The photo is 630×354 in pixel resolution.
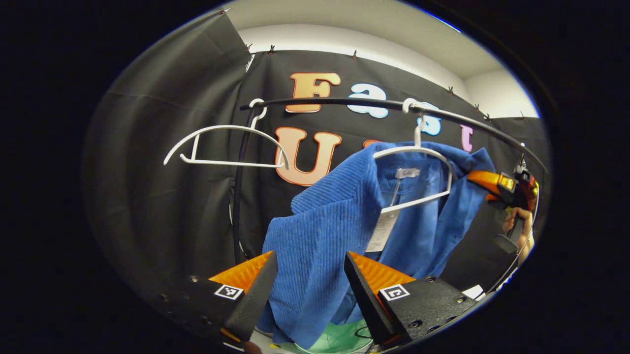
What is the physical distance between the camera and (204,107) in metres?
0.511

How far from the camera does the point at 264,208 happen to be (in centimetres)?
83.3

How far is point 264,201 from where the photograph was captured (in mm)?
827

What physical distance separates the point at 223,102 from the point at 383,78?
0.907 m

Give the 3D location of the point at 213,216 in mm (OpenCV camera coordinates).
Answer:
(-517, 217, 665)

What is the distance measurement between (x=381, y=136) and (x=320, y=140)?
301 millimetres

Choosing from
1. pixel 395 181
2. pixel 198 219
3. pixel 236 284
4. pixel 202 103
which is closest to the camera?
pixel 236 284

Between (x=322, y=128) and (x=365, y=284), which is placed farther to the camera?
(x=322, y=128)

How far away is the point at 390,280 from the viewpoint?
0.078m

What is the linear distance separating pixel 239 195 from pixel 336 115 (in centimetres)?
60.7

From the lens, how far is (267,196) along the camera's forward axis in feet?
2.676

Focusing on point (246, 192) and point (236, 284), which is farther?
point (246, 192)

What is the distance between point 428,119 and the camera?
64.9 cm

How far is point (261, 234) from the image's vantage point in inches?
34.44

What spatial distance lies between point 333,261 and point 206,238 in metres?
0.771

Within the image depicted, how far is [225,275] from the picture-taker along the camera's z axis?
80 millimetres

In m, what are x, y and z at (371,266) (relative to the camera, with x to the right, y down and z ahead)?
(0.048, 0.083, 0.106)

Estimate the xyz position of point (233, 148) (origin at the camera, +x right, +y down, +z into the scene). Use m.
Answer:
(-0.429, -0.183, 0.736)

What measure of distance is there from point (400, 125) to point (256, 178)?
83.2 centimetres

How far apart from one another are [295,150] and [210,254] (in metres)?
0.780

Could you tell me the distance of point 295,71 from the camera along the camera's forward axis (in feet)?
2.347

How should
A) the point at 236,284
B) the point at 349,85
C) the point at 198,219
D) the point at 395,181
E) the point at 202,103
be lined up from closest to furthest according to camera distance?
the point at 236,284
the point at 395,181
the point at 202,103
the point at 198,219
the point at 349,85

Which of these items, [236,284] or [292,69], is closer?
[236,284]
